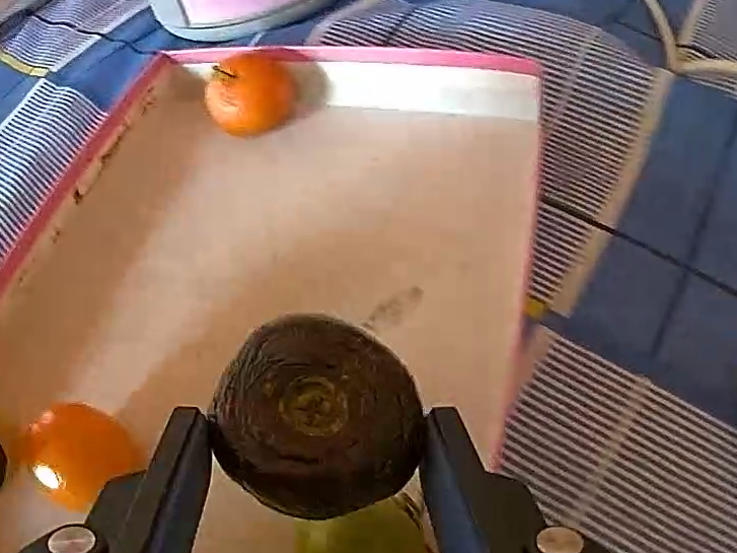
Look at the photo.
Viewed upside down, would the dark brown round root look lower in the photo than the orange fruit at (250, 85)?
[A] no
[B] yes
[A]

Which way should the orange fruit at (250, 85) slide to get farther from the centre of the photo, right or left?
[A] right
[B] left
[B]

In a per-half count of items, which half's total, right or left, does the blue checked cloth at (707, 236) not add to?
[A] left
[B] right
[A]

If the camera faces along -z, as in OpenGL, which would have the smaller z coordinate, the dark brown round root or the orange fruit at (250, 85)?
[A] the orange fruit
[B] the dark brown round root
[A]

